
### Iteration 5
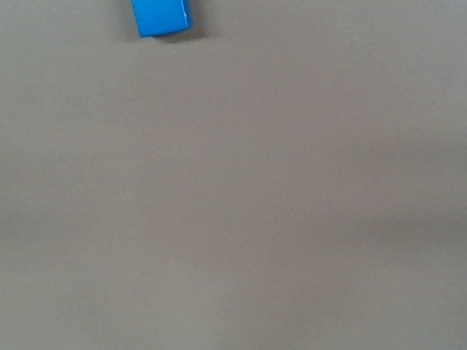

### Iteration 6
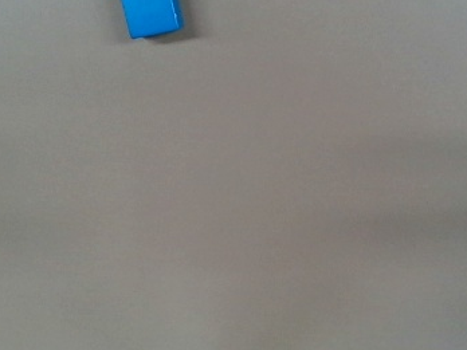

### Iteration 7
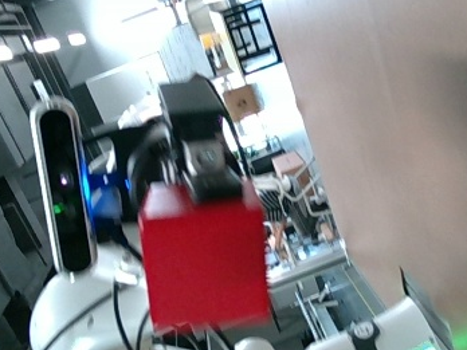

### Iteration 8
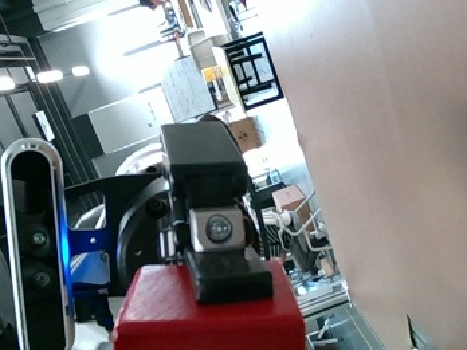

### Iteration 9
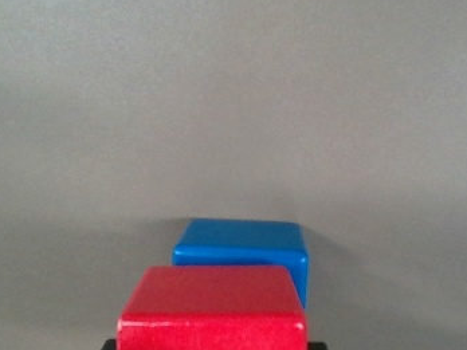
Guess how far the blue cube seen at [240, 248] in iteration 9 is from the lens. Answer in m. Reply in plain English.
It's roughly 0.194 metres from the lens.
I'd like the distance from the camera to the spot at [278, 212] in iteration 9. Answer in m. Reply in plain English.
Around 0.234 metres.
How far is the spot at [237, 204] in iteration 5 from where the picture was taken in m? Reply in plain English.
0.622 metres or so.
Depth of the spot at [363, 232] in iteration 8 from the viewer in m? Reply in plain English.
Maybe 1.055 metres.
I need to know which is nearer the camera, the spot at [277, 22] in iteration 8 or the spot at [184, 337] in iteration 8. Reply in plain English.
The spot at [184, 337] in iteration 8 sits closer.
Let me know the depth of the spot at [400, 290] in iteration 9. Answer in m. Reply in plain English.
Maybe 0.235 metres.
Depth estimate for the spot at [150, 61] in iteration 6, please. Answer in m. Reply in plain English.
Approximately 0.574 metres.
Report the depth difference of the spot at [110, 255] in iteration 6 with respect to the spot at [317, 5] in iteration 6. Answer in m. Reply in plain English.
0.094 metres more distance.
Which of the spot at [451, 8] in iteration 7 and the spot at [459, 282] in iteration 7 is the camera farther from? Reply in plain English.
I think the spot at [459, 282] in iteration 7.
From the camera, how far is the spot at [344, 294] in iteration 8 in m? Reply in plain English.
1.540 metres.
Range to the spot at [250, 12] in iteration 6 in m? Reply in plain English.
It's roughly 0.556 metres from the lens.
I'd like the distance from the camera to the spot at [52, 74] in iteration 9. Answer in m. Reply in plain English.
Looks like 0.231 metres.
